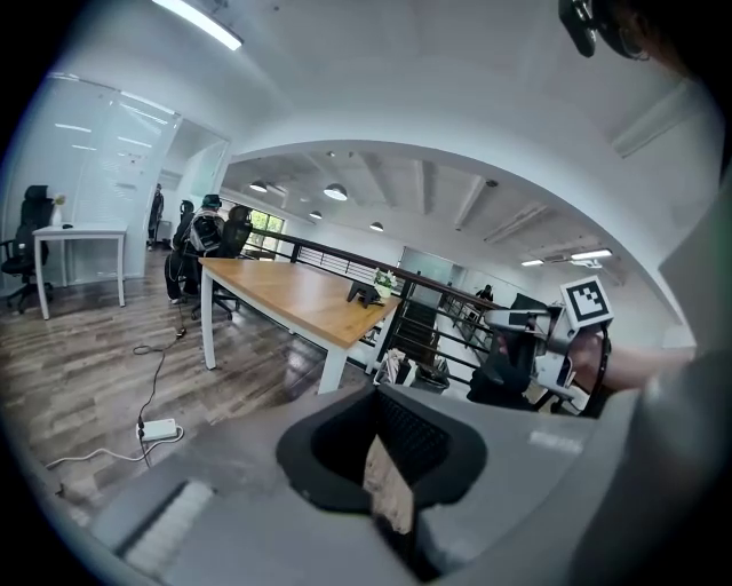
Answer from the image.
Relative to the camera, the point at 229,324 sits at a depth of 150 cm.
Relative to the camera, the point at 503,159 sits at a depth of 107 cm.
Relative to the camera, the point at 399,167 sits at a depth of 387 cm.
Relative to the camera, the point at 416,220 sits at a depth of 636 cm.
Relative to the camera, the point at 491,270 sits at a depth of 588 cm.
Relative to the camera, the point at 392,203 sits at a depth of 608 cm.
